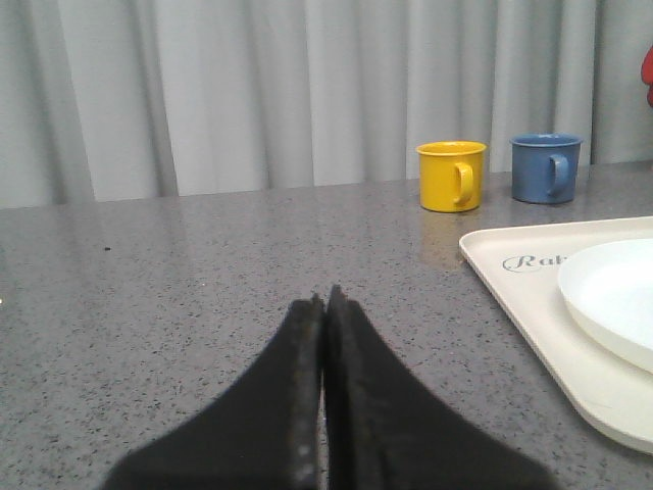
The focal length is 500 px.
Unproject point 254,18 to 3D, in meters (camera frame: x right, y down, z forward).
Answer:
(-0.096, -0.268, 0.663)

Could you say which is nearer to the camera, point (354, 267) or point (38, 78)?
point (354, 267)

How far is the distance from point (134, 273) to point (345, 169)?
0.355 m

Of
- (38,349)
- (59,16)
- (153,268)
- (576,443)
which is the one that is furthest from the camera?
(59,16)

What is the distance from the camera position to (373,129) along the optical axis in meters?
0.711

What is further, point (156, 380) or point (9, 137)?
point (9, 137)

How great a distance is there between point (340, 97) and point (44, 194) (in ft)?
1.440

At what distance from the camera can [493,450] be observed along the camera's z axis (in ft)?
0.206

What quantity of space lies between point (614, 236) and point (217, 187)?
1.637 ft

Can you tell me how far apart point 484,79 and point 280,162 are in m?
0.307

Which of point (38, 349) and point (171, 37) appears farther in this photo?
point (171, 37)

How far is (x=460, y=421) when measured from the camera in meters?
0.070

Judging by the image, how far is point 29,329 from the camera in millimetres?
367

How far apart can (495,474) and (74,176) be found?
2.543 feet

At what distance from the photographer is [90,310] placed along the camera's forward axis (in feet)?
1.276

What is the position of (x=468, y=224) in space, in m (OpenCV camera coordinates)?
(0.145, 0.002, 0.515)

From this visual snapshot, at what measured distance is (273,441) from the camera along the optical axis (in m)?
0.062

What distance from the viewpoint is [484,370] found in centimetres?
27.7

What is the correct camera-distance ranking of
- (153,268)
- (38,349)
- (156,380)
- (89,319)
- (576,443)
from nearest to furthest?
(576,443), (156,380), (38,349), (89,319), (153,268)

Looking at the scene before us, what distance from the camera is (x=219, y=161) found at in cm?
70.9

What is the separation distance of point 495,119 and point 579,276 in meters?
0.399

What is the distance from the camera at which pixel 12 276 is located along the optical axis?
18.63 inches

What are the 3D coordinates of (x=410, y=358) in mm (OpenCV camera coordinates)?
(49, 79, 292)
